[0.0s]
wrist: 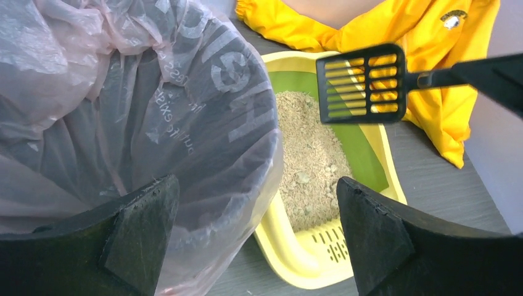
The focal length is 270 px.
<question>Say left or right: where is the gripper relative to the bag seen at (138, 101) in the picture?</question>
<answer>right</answer>
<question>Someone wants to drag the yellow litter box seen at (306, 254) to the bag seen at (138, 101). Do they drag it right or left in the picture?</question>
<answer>left</answer>
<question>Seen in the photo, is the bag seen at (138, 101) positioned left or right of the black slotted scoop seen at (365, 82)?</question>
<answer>left</answer>
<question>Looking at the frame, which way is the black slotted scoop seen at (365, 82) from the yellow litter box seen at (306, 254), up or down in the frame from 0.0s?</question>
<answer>up</answer>
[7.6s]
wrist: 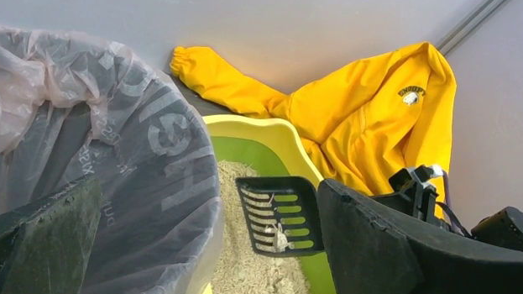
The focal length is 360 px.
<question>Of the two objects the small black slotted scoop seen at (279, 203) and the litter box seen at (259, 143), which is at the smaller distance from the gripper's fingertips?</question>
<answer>small black slotted scoop</answer>
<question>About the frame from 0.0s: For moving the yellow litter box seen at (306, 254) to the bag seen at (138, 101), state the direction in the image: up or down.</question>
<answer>up</answer>
